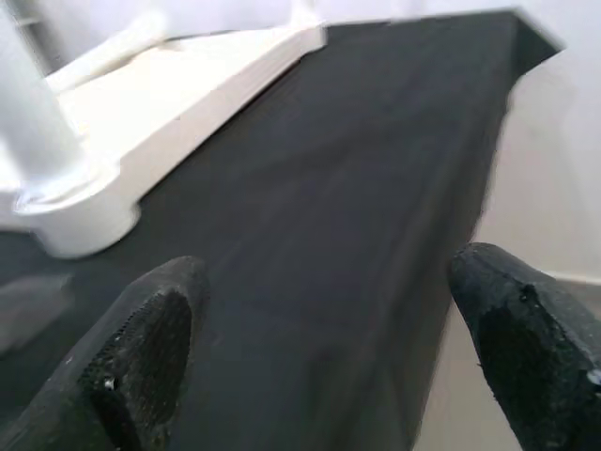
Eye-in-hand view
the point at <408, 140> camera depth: 30 centimetres.
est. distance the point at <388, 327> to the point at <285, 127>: 23 centimetres.
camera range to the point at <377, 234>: 23 centimetres.
